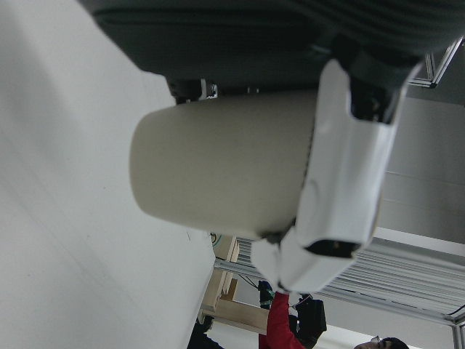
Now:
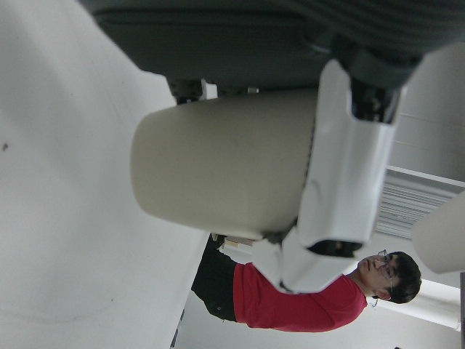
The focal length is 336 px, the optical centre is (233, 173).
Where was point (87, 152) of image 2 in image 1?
[46, 319]
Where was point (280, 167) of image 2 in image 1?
moved
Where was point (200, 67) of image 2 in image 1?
on the gripper
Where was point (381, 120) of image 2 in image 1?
on the gripper
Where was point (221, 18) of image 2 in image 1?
on the gripper
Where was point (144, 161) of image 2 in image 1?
moved
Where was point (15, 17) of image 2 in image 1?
out of view
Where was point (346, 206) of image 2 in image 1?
moved
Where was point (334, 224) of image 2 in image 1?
moved
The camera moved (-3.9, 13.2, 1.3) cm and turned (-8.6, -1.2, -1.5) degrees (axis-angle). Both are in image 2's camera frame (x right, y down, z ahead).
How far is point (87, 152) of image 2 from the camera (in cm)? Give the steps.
Same point in image 1: (46, 319)
Lens distortion: small
With the camera's turn undone = (46, 319) rotated by (8.6, 1.2, 1.5) degrees = (61, 257)
Parallax in y = 257 - 152 = 105 px
Pixels from centre = 257 - 173 = 84 px
Depth = (focal length * move down - pixels from centre * move ahead) / parallax = (336 * 13.2 - 84 * 1.3) / 105 = (4435.2 - 109.2) / 105 = 4326 / 105 = 41.2 cm
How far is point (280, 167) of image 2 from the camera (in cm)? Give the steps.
Same point in image 1: it moved, so can't triangulate
Depth ~ 10.6 cm
